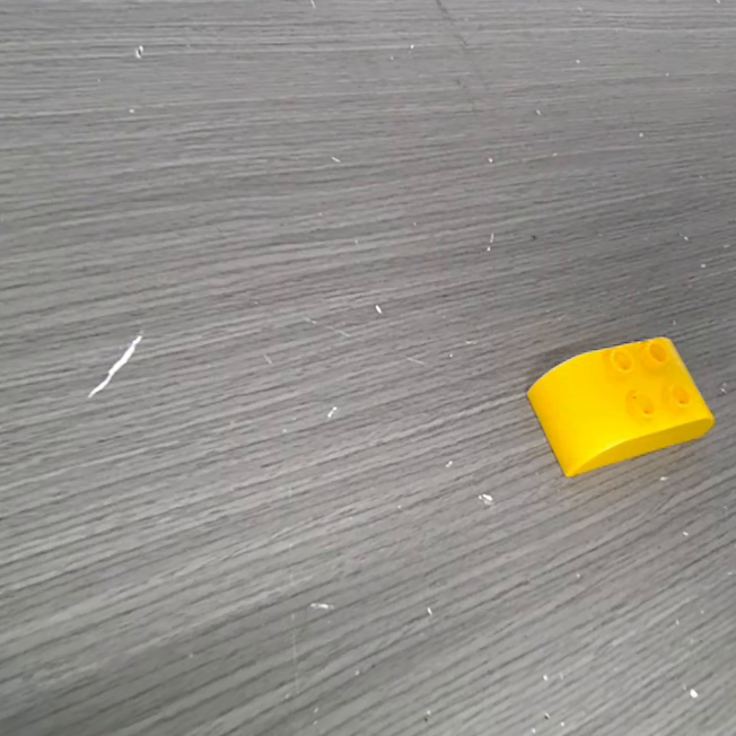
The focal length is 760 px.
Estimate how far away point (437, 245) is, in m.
0.279
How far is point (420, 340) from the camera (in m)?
0.256
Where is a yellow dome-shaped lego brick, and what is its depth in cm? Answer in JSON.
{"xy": [616, 402], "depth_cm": 24.4}
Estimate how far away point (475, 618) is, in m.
0.216
